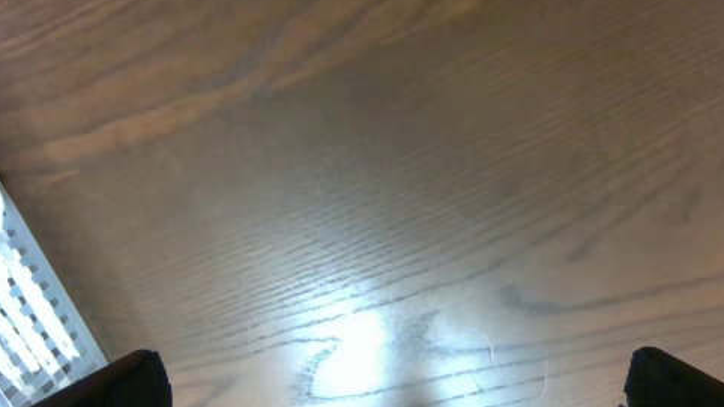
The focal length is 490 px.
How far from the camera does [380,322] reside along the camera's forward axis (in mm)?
350

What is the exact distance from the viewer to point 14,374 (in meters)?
0.353

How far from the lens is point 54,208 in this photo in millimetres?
344

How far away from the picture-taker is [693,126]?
0.973ft

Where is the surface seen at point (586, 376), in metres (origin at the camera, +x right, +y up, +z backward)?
(0.167, -0.129, -0.351)

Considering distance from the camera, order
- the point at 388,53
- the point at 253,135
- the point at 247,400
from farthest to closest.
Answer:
the point at 247,400, the point at 253,135, the point at 388,53

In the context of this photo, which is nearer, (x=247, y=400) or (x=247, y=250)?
(x=247, y=250)

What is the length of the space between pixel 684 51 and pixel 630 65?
3.3cm

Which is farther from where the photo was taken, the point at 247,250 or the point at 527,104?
the point at 247,250

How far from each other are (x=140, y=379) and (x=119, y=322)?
0.315m

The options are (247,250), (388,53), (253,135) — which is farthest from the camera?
(247,250)

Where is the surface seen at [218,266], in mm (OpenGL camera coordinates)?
(-100, -44, -347)

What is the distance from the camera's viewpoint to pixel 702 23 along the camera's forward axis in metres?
0.280

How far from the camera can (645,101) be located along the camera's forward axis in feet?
0.967

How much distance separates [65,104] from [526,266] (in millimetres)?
323

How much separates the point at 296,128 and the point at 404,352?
0.583ft

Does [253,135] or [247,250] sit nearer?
[253,135]

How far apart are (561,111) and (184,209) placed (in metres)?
0.256

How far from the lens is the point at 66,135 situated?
0.329 meters

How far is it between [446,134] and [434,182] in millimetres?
32

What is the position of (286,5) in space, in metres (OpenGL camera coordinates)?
(-0.045, 0.119, -0.296)

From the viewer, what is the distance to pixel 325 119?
1.027 feet

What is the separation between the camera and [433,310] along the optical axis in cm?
34.4
